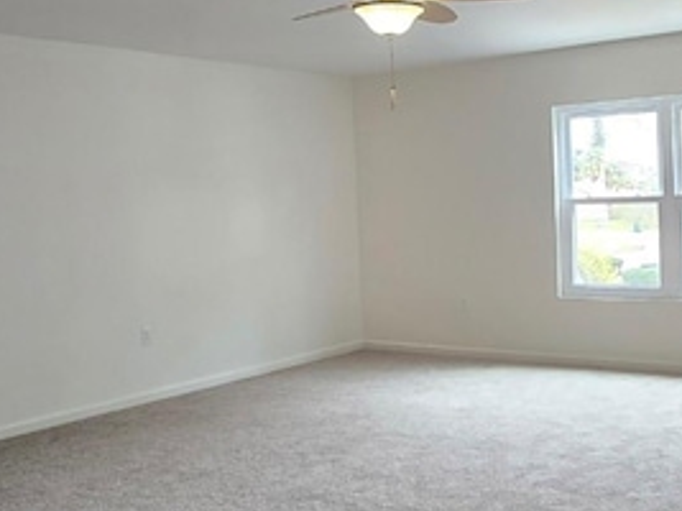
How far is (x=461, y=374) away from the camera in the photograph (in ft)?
20.9

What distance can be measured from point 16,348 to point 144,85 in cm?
182

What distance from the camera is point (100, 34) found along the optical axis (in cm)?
553

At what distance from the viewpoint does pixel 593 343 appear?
6.42 m

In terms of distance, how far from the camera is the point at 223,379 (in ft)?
21.7

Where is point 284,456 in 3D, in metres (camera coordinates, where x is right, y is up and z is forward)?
(-0.25, -0.97, 4.62)

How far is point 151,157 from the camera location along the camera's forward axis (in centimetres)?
623

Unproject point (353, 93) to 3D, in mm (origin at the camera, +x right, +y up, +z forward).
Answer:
(124, 1349, 7644)

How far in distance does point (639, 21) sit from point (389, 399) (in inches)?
109

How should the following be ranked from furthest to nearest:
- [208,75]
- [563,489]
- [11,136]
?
[208,75]
[11,136]
[563,489]

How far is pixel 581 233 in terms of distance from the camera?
6.58 m

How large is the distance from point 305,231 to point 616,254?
2.40 metres

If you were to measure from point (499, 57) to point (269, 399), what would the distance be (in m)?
2.94

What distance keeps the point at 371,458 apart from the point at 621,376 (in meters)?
2.23

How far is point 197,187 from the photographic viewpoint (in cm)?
651

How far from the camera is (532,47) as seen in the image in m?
6.23

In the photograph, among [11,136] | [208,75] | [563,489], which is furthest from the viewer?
[208,75]

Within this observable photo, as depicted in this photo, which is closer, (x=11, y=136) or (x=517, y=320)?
(x=11, y=136)

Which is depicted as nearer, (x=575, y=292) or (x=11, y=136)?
(x=11, y=136)

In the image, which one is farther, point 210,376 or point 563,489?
point 210,376

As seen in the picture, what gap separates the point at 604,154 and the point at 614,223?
505 mm

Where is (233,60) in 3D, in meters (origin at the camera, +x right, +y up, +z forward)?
(-0.73, 1.37, 6.56)

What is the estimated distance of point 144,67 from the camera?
6161 mm
